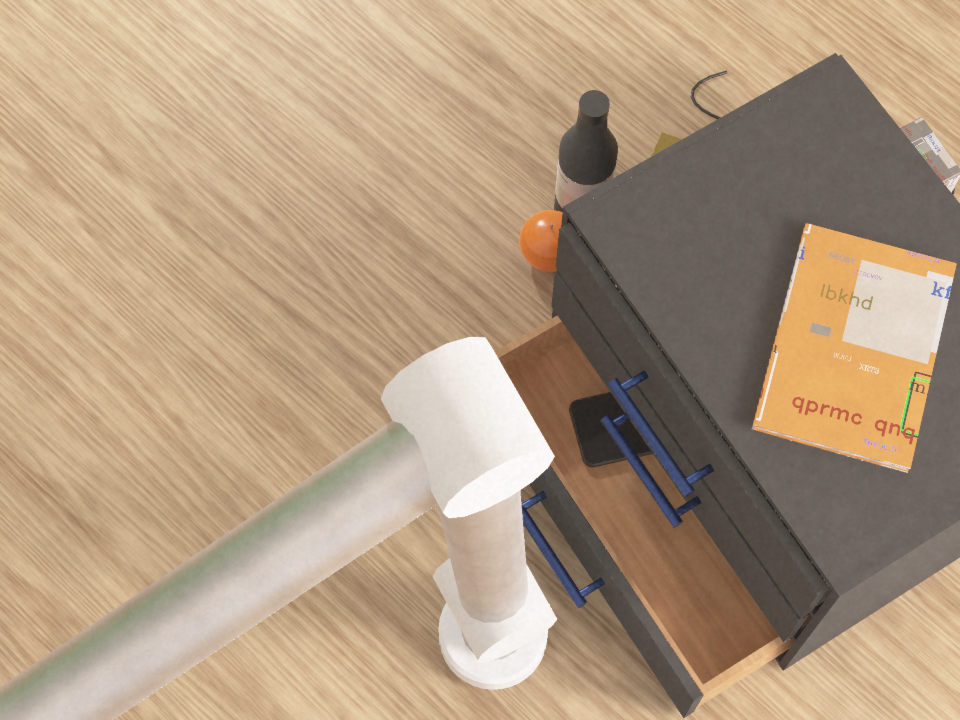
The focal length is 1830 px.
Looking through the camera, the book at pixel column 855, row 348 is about 1.60 m away.
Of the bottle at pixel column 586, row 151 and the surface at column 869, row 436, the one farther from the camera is the bottle at pixel column 586, row 151.
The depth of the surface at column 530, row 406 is 1.90 m.
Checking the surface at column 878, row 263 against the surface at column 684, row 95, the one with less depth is the surface at column 878, row 263.
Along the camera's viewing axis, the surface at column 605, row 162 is 1.85 m out.
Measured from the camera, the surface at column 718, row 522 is 1.70 m away.
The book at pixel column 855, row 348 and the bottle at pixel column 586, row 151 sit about 0.38 m from each other.
